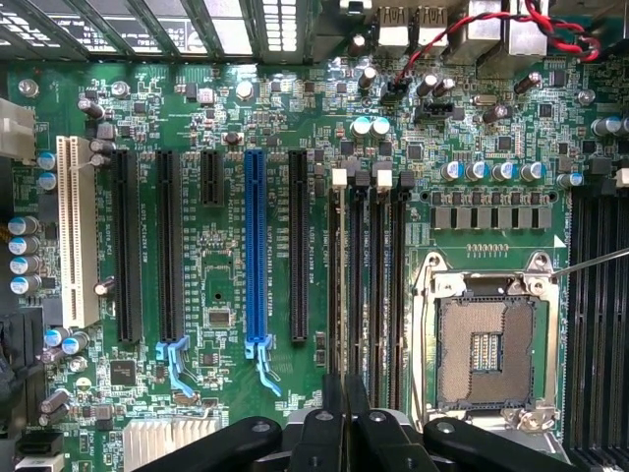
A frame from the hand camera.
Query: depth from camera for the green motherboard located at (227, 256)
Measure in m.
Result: It's roughly 0.192 m from the lens.
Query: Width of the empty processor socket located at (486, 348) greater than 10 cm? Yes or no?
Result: No.
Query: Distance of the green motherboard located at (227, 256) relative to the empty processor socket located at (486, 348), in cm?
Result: Looks like 14.1 cm.
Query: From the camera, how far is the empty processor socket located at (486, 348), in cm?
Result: 19.9 cm, roughly.
